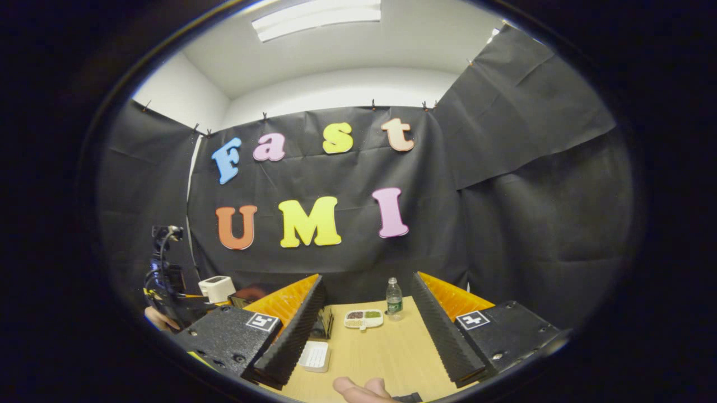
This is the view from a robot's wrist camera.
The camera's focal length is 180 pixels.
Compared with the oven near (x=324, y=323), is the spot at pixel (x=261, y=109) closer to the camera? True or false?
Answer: false
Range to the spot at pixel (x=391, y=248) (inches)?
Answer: Depth: 38.4 inches.
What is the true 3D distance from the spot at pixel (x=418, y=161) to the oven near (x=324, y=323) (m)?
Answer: 1.100 metres
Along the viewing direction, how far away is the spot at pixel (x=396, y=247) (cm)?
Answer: Somewhere near 97.8 centimetres.
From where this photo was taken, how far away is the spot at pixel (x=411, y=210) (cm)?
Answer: That's 103.4 centimetres.
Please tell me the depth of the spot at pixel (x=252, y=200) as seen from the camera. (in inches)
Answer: Roughly 39.5 inches from the viewpoint.
